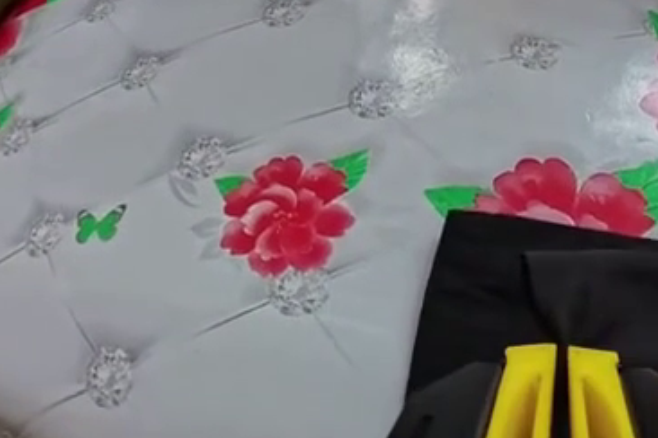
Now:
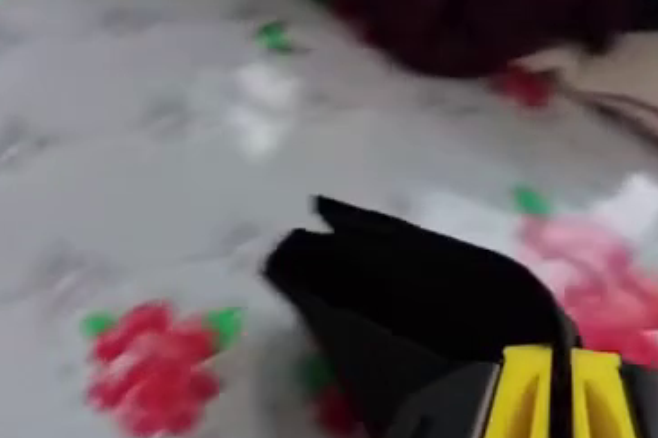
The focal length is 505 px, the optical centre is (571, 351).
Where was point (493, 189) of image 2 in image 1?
[634, 24]
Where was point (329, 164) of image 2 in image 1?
[449, 17]
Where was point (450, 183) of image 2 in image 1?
[579, 17]
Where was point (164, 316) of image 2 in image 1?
[291, 169]
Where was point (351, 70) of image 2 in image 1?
out of view
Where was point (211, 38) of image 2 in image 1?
out of view
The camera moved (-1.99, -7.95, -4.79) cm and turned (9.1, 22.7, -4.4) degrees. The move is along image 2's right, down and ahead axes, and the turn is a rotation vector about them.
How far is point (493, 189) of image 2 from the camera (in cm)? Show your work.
In image 1: (634, 24)
Lens distortion: too large to triangulate
Estimated depth ≈ 50.4 cm
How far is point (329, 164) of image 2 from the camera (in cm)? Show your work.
In image 1: (449, 17)
Lens distortion: too large to triangulate
Estimated depth ≈ 39.7 cm
